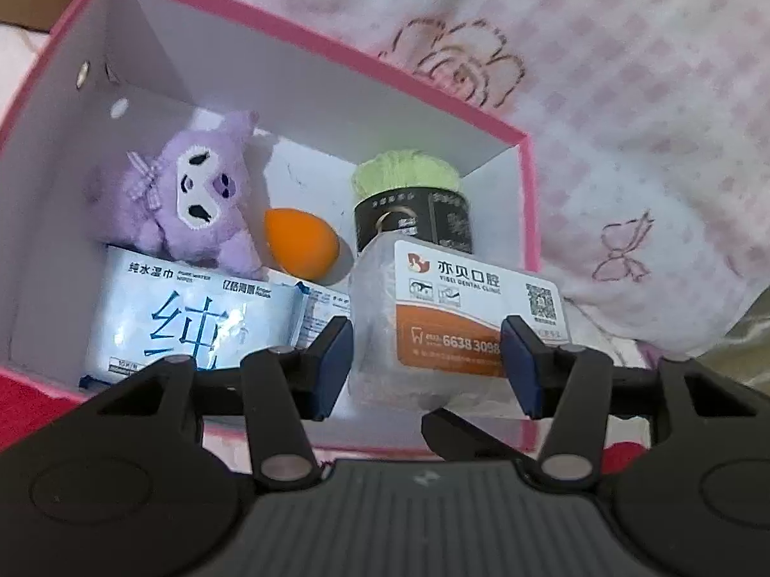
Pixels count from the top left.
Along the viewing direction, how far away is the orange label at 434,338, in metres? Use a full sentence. The camera is separated from the orange label at 434,338 by 0.147 m.
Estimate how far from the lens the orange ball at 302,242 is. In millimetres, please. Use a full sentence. The z-distance from the camera to the orange ball at 302,242 is 279 mm.
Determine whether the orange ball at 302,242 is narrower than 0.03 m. No
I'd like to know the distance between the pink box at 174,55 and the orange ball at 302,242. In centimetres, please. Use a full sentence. The real-world distance between the pink box at 174,55 and the orange ball at 302,242 is approximately 14.0 cm.
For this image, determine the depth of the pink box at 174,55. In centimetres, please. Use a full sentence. The distance from the camera to the pink box at 174,55 is 24.8 cm.
